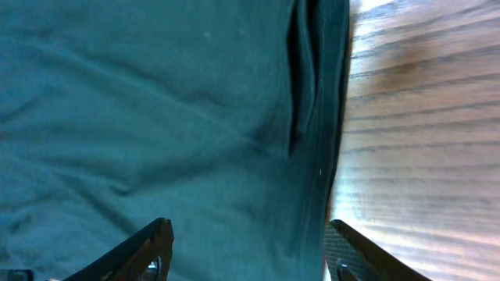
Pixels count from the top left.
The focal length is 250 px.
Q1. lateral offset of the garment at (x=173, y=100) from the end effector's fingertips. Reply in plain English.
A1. 0.051m to the left to line up with the garment.

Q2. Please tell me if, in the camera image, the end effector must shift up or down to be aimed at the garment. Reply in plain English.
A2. Shift up, then it points at the garment.

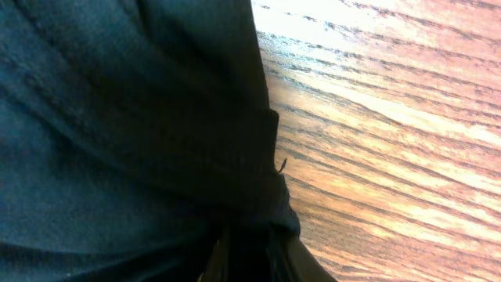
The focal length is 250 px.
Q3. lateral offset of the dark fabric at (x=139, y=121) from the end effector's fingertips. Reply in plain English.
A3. 0.039m to the left to line up with the dark fabric.

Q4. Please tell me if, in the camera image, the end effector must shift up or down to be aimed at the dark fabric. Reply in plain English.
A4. Shift up, then it points at the dark fabric.

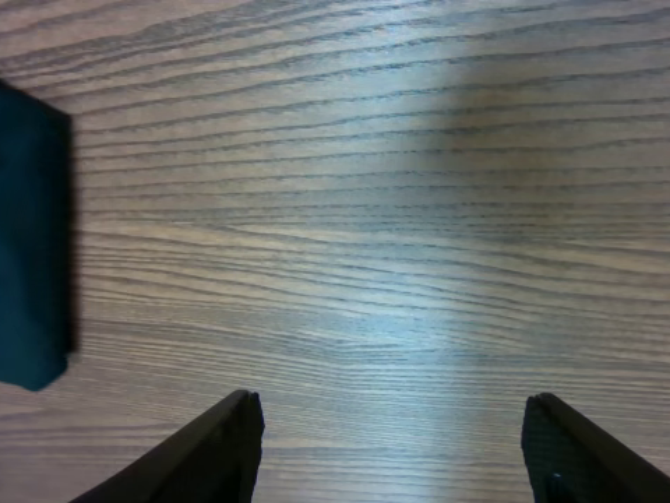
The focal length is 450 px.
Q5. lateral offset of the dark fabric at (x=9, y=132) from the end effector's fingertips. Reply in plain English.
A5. 0.206m to the left to line up with the dark fabric at (x=9, y=132).

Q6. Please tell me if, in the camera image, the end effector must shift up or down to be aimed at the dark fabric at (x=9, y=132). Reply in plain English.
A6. Shift up, then it points at the dark fabric at (x=9, y=132).

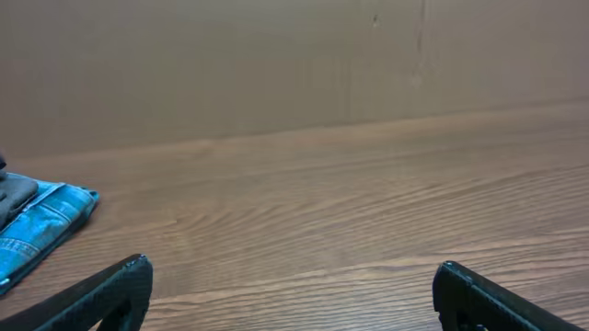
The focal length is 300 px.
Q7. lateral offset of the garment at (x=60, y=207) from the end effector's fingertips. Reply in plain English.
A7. 0.274m to the left to line up with the garment at (x=60, y=207).

